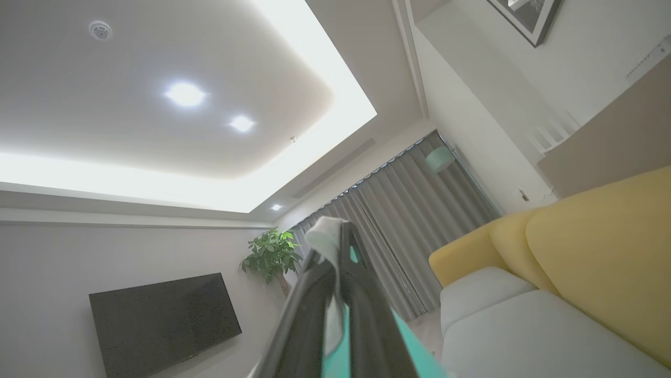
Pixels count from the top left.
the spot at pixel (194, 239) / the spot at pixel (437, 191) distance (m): 3.04
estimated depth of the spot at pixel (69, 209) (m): 2.09
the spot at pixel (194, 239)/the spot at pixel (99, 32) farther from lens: spot at pixel (194, 239)
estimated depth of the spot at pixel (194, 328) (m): 2.32
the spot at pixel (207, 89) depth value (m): 1.92
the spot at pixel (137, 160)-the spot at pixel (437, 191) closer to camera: spot at pixel (137, 160)
